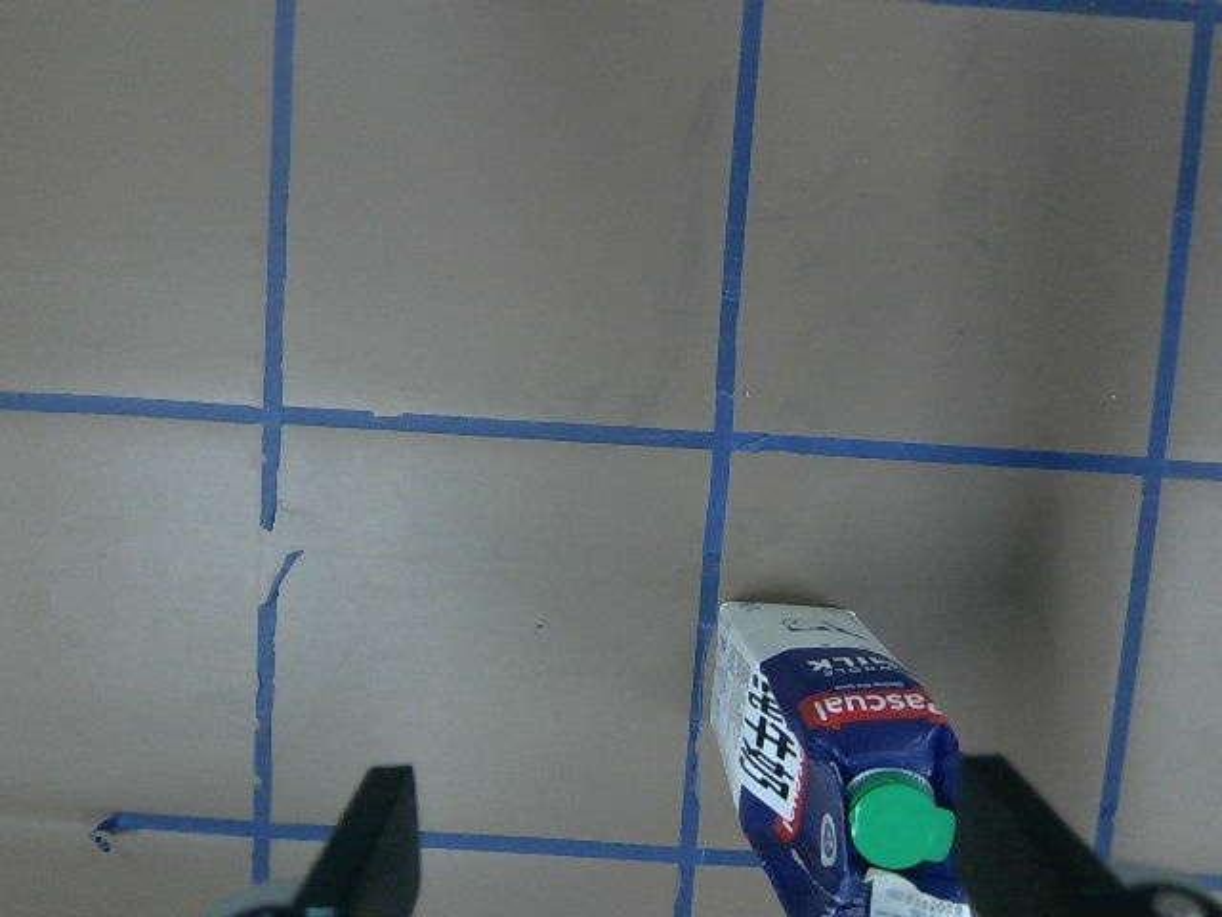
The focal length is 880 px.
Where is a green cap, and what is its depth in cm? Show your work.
Position in the image: (898, 826)
Endpoints: (902, 770), (902, 868)
Size in the image = 868 − 770 = 98 px
Actual size ≈ 3.3 cm
Distance from the camera = focal length × actual size ÷ size in the image = 880 × 3.3 ÷ 98 = 29.6 cm
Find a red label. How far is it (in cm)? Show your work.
Position in the image: (825, 711)
Endpoints: (801, 712), (934, 706)
Size in the image = √((934 − 801)² + (712 − 706)²) = 133 px
Actual size ≈ 4.9 cm
Distance from the camera = focal length × actual size ÷ size in the image = 880 × 4.9 ÷ 133 = 32.4 cm
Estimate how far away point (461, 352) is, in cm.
47.6
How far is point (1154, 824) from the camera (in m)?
0.51
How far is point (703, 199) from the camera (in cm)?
46.8
